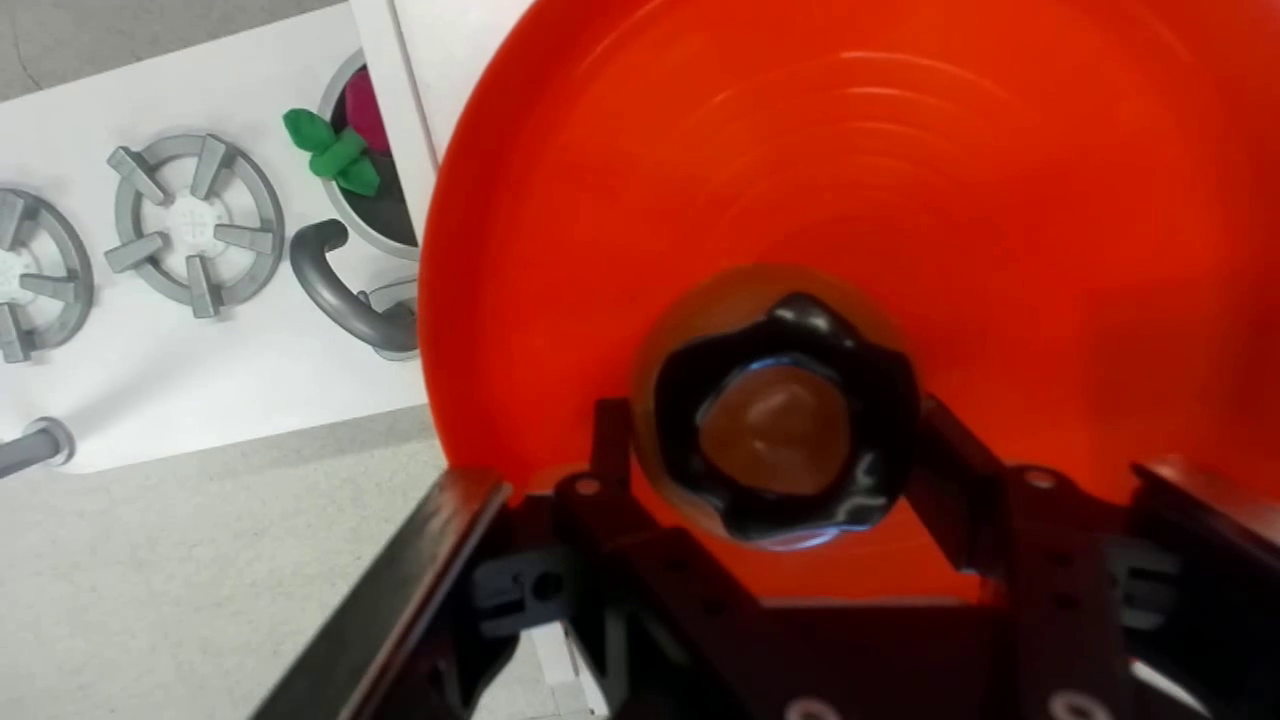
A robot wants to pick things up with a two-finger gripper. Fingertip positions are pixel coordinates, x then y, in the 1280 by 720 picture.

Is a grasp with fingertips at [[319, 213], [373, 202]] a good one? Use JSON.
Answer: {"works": false, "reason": "misses"}

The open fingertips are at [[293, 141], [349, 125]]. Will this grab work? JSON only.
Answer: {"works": true}

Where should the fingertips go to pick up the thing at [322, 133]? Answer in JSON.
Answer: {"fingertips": [[287, 165], [360, 117]]}

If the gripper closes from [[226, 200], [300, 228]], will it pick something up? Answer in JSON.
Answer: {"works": false, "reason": "slips"}

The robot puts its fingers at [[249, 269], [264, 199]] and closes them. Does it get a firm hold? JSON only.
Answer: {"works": true}

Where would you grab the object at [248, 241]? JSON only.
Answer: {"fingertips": [[250, 258], [262, 209]]}

